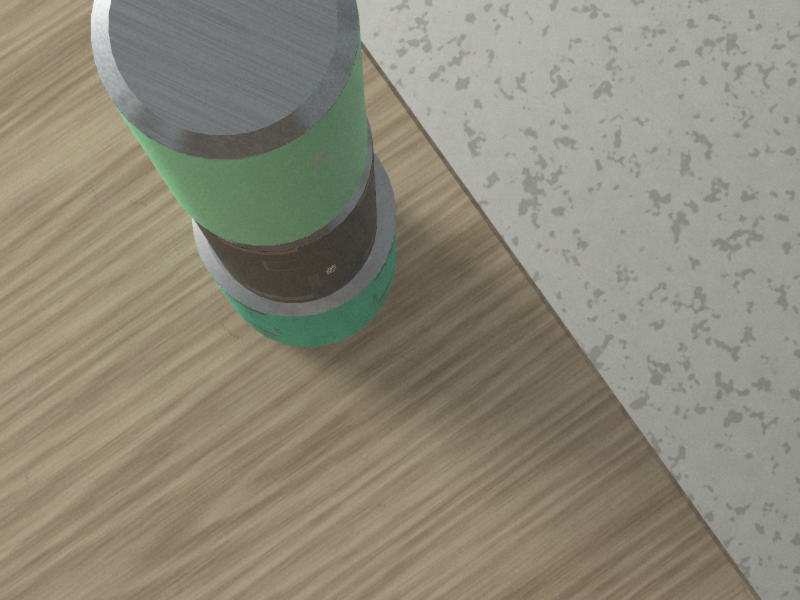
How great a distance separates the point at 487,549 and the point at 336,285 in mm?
172

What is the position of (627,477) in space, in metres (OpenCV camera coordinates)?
(0.085, 0.066, 0.794)

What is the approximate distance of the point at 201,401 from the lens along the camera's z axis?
0.797m

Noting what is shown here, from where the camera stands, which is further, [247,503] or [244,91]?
[247,503]

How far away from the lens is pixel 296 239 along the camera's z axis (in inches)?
21.25

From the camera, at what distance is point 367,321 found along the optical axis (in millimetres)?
786

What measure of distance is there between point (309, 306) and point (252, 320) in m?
0.068

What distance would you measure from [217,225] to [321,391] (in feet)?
0.935

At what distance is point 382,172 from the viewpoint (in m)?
0.686

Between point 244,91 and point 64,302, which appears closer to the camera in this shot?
point 244,91

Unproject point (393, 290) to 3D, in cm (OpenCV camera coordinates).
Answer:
(-0.2, -0.4, 80.2)

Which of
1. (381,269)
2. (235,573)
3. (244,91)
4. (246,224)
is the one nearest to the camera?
(244,91)

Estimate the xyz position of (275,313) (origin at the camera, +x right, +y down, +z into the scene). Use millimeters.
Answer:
(-40, 4, 682)

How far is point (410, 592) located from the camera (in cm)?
79.0

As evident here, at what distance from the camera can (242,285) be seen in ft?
2.205

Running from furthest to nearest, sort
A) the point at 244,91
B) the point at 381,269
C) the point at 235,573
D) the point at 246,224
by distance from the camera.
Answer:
the point at 235,573 > the point at 381,269 > the point at 246,224 > the point at 244,91

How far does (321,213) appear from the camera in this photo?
0.520 m

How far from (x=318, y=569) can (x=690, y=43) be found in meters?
0.790

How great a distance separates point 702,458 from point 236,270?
882mm

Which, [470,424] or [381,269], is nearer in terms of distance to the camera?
[381,269]

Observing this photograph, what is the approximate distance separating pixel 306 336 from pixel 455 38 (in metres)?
0.769

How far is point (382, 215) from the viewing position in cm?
68.2

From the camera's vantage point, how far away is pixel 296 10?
0.415 meters
